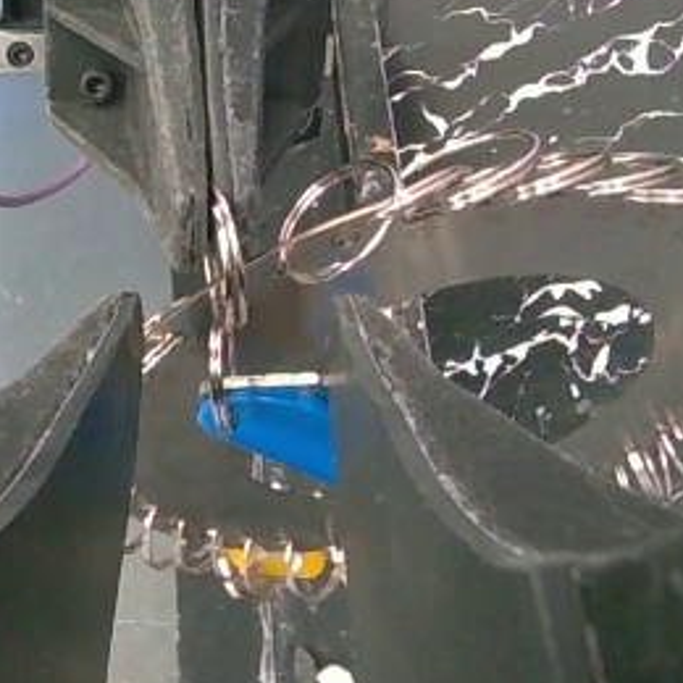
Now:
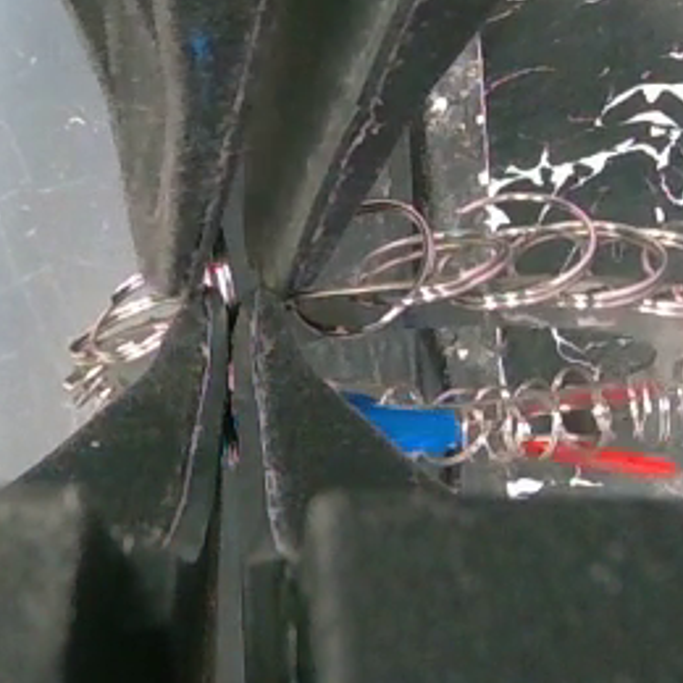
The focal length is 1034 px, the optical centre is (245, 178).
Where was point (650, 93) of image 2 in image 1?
[556, 292]
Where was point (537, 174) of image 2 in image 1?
[472, 366]
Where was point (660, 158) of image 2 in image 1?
[570, 344]
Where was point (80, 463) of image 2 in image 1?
on the gripper
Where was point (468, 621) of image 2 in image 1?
on the gripper
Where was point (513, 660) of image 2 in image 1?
on the gripper
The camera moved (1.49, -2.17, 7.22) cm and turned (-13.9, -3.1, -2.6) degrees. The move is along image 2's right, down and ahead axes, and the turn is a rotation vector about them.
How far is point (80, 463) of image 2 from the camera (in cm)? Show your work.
Same point in image 1: it moves with the camera, so can't triangulate
Depth ≈ 8.4 cm
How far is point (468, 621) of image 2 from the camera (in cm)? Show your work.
Same point in image 1: it moves with the camera, so can't triangulate
Depth ≈ 3.1 cm
